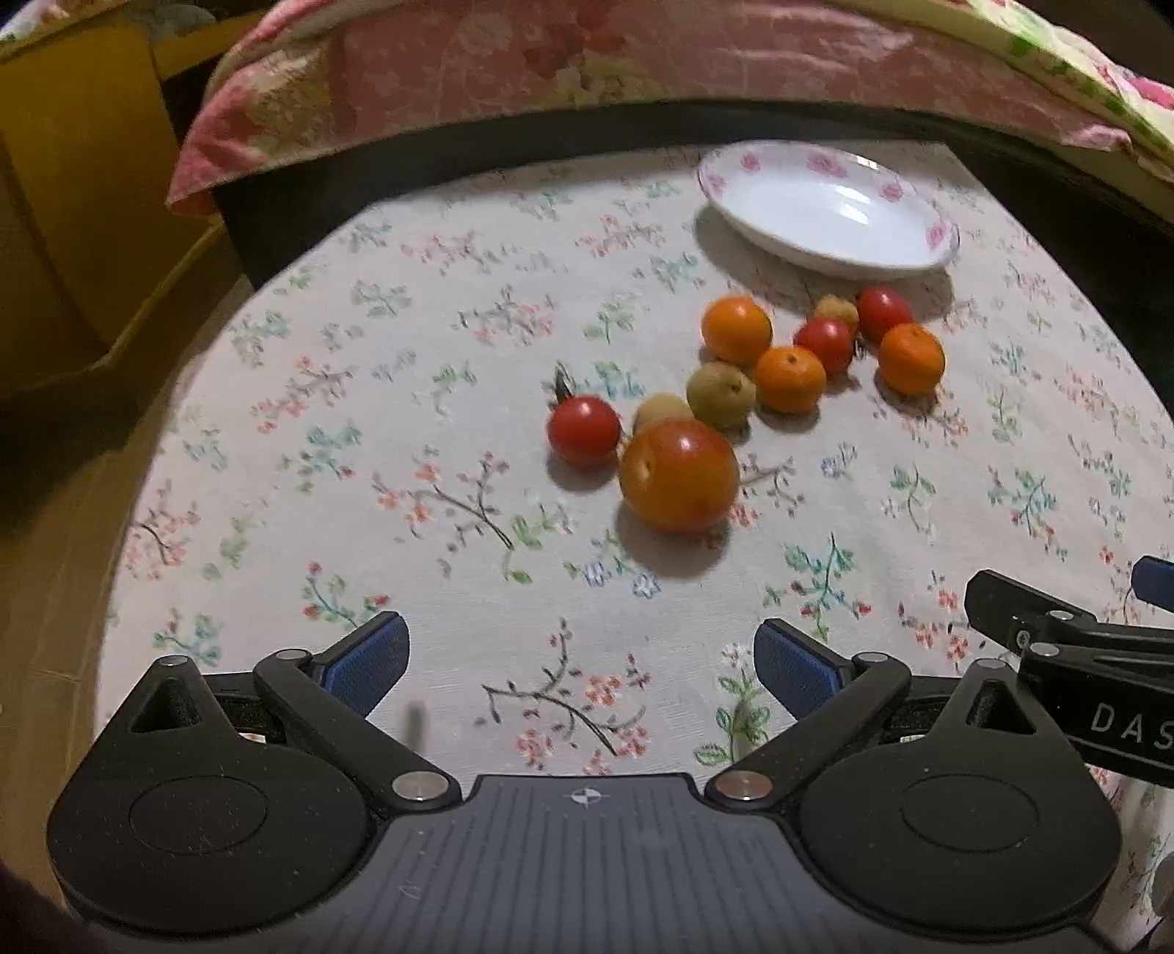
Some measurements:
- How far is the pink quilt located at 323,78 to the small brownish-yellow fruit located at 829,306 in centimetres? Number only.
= 41.7
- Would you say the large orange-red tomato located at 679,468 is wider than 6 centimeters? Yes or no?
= No
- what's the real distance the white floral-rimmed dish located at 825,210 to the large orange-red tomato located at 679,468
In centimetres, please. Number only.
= 28.5
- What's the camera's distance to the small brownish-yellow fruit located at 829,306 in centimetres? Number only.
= 25.0
